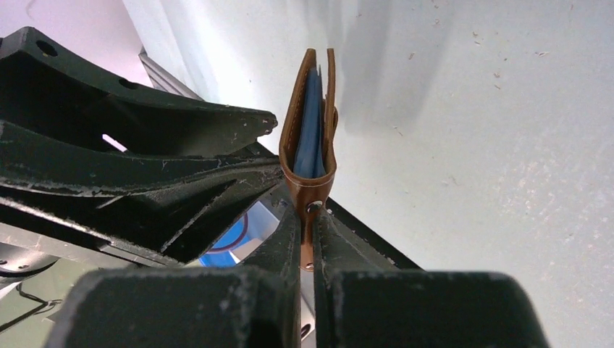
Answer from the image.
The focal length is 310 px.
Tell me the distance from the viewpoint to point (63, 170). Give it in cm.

Around 10 cm.

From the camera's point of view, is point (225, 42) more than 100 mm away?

yes

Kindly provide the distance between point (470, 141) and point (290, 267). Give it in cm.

Roughly 11 cm.

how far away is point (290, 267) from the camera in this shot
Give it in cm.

About 8 cm.

